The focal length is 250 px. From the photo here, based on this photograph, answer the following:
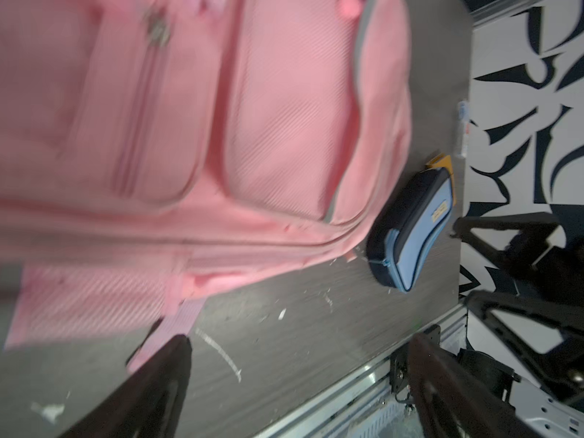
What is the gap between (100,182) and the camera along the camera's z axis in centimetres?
12.0

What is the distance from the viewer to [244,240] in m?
0.177

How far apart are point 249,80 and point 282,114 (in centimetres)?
3.1

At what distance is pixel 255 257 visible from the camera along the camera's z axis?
7.35 inches

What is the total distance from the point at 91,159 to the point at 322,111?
15.8cm

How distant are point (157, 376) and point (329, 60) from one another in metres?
0.220

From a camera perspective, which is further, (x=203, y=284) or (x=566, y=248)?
(x=566, y=248)

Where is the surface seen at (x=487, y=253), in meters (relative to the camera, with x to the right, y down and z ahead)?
(0.197, 0.033, 0.245)

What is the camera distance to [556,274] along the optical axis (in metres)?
0.200

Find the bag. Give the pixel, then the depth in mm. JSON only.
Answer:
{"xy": [164, 132], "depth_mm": 135}

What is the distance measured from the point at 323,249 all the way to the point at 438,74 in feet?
1.681

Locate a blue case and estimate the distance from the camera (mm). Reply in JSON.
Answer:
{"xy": [411, 234], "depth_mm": 378}

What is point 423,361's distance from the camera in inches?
3.34

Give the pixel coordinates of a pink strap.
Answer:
(173, 318)

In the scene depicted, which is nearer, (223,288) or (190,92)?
(190,92)

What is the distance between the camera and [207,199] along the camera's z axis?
15.8 cm

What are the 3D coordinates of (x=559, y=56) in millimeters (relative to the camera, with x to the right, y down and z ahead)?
(619, -352, 541)

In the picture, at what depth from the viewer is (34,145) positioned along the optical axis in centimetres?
11.0

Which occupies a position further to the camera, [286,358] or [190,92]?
[286,358]

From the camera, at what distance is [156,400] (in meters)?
0.079
